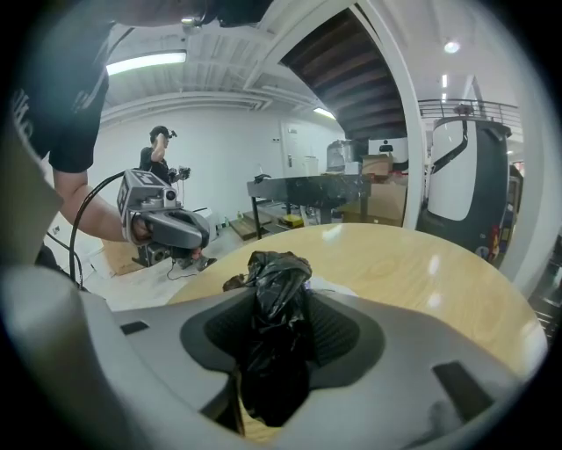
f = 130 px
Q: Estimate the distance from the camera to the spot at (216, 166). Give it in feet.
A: 7.6 ft.
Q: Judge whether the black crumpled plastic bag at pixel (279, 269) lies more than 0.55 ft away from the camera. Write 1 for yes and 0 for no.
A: 0
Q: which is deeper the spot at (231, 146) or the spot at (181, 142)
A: The spot at (231, 146).
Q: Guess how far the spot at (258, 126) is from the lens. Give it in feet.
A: 8.3 ft.
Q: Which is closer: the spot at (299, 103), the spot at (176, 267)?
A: The spot at (176, 267).
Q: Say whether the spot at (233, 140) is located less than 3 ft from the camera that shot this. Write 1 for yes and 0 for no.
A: 0
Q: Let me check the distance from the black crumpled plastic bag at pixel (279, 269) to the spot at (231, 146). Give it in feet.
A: 9.5 ft.
